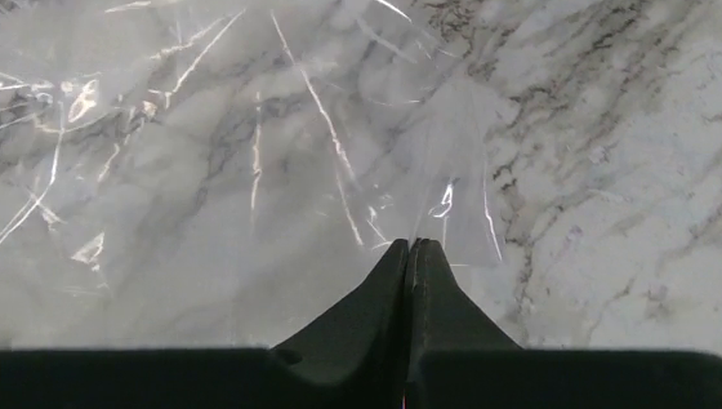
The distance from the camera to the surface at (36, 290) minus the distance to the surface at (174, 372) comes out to 7.1 inches.
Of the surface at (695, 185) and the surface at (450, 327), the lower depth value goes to the surface at (450, 327).
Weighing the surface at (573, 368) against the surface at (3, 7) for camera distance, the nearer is the surface at (573, 368).
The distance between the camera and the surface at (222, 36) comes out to 7.7 inches.
